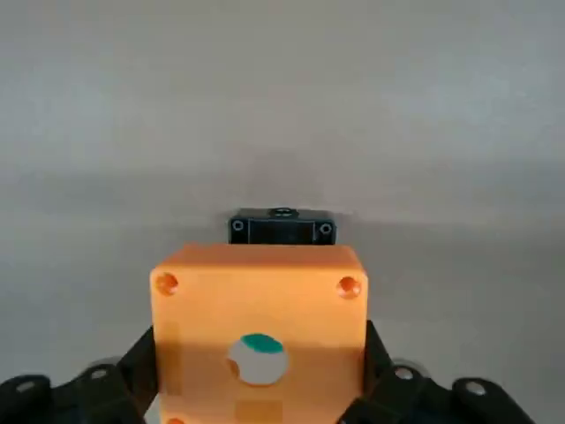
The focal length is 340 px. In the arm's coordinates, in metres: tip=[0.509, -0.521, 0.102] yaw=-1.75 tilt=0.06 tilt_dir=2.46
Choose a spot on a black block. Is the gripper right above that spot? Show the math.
Black block: at (282, 227)
Going straight down, the gripper lands at: (265, 328)
Error right in the image: about 0.004 m
Error up in the image: about 0.031 m
Image right, in the arm's axes = (cos(yaw), sin(yaw)) = (cos(-1.75), sin(-1.75)) = (-0.178, -0.984)
Image up, in the arm's axes = (-sin(yaw), cos(yaw)) = (0.984, -0.178)
Move = error right * image right + error up * image up = 0.004 * (-0.178, -0.984) + 0.031 * (0.984, -0.178) = (0.030, -0.009) m
Target = tip + move = (0.509, -0.521) + (0.030, -0.009) = (0.539, -0.530) m
Length of the move = sqrt(0.030^2 + (-0.009)^2) = 0.031 m
Lined up (within 0.02 m)? 0.031 >= 0.02, so no
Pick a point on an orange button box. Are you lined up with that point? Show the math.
Orange button box: at (258, 332)
Going straight down, the gripper lands at: (265, 328)
Error right in the image: about 0.001 m
Error up in the image: about 0.015 m
Image right, in the arm's axes = (cos(yaw), sin(yaw)) = (cos(-1.75), sin(-1.75)) = (-0.178, -0.984)
Image up, in the arm's axes = (-sin(yaw), cos(yaw)) = (0.984, -0.178)
Move = error right * image right + error up * image up = 0.001 * (-0.178, -0.984) + 0.015 * (0.984, -0.178) = (0.015, -0.004) m
Target = tip + move = (0.509, -0.521) + (0.015, -0.004) = (0.524, -0.525) m
Length of the move = sqrt(0.015^2 + (-0.004)^2) = 0.016 m
Lined up (within 0.02 m)? 0.016 < 0.02, so yes
